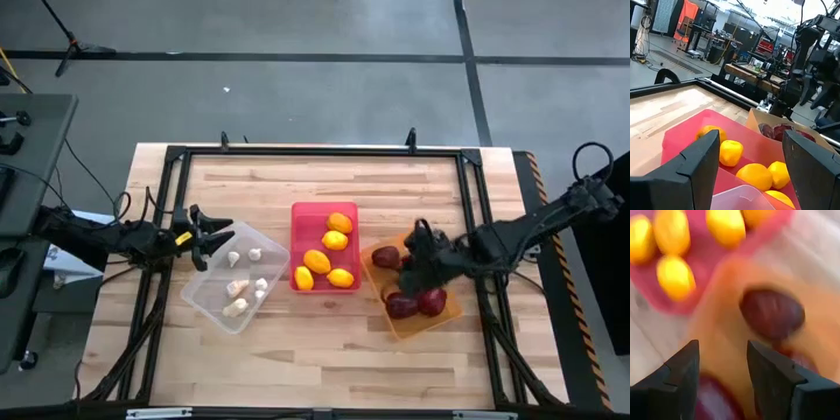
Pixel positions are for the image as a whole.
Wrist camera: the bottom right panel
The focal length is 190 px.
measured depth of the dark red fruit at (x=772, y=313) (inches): 8.1
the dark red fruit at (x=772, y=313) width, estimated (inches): 2.7
